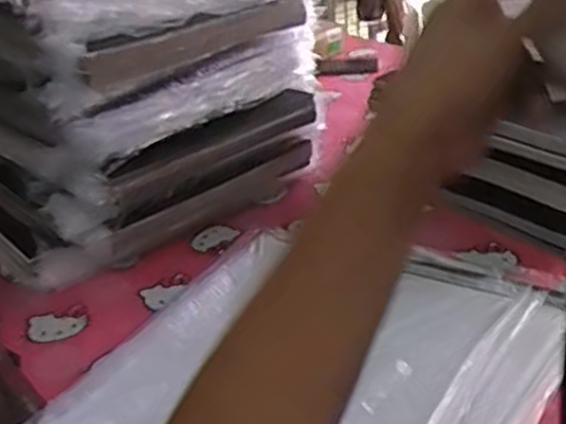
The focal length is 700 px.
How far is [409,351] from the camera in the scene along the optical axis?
0.800 m

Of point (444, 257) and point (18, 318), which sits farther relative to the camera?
point (18, 318)

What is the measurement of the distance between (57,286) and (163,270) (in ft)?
0.508

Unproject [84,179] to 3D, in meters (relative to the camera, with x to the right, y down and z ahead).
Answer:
(-0.272, -0.045, 0.982)

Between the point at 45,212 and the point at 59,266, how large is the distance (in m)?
0.092

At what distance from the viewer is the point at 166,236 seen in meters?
1.083

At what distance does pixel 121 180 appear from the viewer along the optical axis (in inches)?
39.06

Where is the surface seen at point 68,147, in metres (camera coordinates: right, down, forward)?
(-0.287, -0.087, 0.960)

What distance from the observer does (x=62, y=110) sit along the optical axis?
939mm

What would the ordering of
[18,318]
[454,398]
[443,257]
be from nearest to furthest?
[454,398] → [443,257] → [18,318]

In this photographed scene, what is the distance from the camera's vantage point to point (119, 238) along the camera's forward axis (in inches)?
40.57

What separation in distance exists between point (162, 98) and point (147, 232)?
201 mm

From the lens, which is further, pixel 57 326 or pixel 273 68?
pixel 273 68

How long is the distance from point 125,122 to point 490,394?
584mm

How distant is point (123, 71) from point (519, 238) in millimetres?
651

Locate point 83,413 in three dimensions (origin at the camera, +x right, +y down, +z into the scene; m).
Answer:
(-0.216, 0.219, 0.779)

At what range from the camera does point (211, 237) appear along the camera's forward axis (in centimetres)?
111.9

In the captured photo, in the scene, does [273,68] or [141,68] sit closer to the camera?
[141,68]

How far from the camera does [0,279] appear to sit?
106.1 cm

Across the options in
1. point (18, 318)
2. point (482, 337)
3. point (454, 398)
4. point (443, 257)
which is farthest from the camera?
point (18, 318)

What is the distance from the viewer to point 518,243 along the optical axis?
3.551ft

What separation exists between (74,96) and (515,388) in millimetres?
650

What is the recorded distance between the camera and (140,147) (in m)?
1.000
